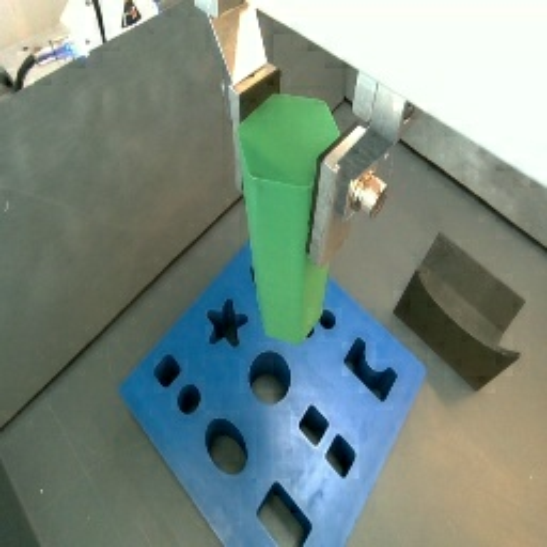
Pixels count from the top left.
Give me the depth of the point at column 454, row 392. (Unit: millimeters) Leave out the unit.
401

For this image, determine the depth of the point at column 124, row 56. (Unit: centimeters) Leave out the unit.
35.7

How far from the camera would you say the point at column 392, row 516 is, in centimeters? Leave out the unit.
34.1

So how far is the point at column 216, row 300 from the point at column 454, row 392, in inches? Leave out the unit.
11.6

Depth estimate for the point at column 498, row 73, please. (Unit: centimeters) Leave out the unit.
6.1

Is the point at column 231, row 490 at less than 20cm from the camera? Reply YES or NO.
NO

